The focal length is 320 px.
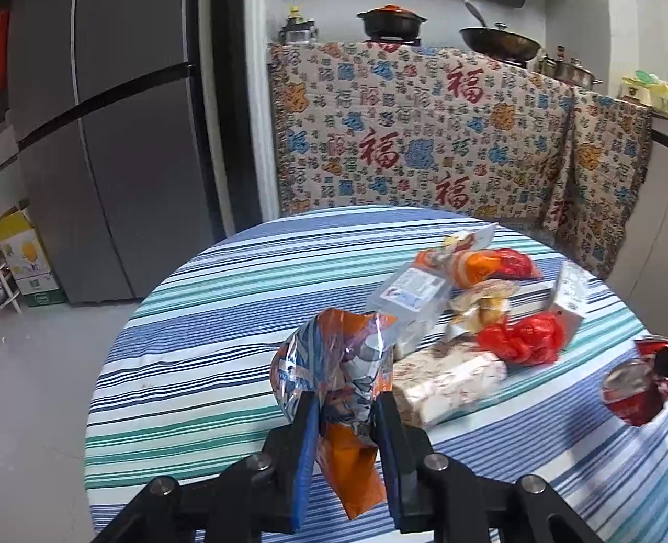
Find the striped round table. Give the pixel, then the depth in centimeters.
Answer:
(184, 372), 26.4 centimeters

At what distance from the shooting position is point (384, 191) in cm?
98.1

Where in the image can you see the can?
[631,393]

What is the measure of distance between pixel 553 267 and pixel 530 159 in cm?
69.4

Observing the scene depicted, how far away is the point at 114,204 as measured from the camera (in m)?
0.907

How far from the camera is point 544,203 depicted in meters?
0.994

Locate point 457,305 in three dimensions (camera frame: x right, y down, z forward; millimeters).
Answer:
(126, 33, 308)

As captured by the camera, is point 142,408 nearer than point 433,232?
Yes

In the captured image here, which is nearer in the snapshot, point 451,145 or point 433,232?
point 433,232

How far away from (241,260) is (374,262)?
0.587ft

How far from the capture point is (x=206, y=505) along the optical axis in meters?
0.056

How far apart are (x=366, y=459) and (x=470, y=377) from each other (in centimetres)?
12.7

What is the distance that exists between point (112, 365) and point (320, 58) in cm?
86.1

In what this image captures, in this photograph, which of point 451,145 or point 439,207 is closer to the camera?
point 451,145

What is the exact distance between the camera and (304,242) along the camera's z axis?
46.1cm

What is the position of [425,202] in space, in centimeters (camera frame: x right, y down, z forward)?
(29.3, -22.9, 100.2)

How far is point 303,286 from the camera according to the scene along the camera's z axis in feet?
1.212

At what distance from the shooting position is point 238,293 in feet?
1.188

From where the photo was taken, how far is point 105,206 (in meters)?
0.907
